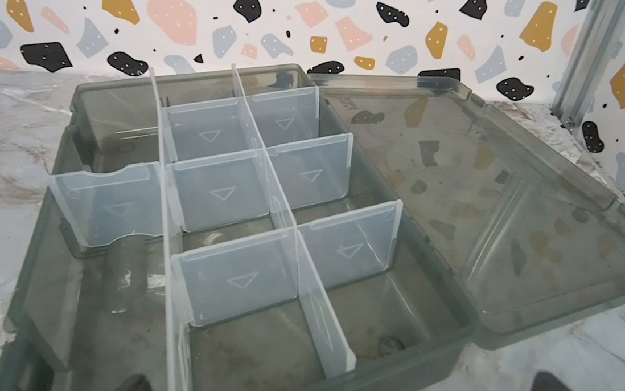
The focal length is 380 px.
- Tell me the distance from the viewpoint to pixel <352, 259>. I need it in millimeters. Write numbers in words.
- Two hundred thirty-five millimetres
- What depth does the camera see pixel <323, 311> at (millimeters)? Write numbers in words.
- One hundred eighty-eight millimetres
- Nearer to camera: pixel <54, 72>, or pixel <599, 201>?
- Pixel <599, 201>
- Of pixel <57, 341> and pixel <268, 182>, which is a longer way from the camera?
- Pixel <268, 182>
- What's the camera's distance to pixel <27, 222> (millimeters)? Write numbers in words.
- Two hundred eighty-nine millimetres
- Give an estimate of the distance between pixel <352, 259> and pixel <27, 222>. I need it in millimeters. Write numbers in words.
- Two hundred thirty-one millimetres
